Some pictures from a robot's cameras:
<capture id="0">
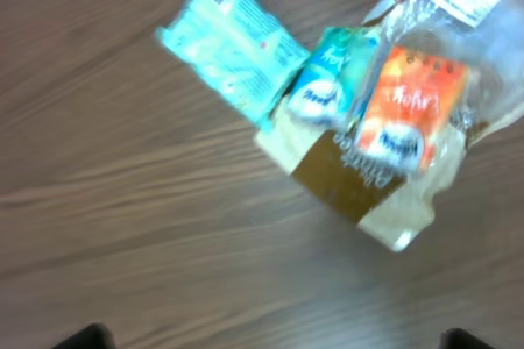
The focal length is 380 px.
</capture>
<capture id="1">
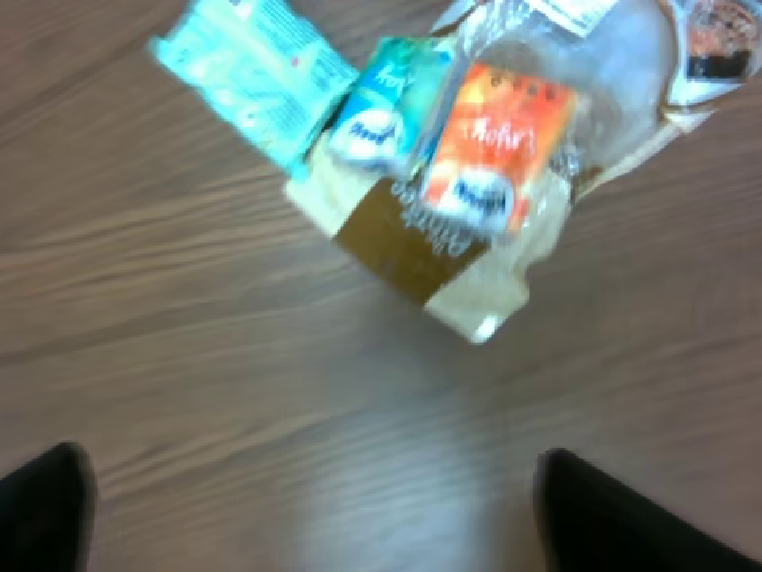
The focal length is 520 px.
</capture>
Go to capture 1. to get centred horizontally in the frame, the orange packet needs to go left.
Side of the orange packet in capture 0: right.
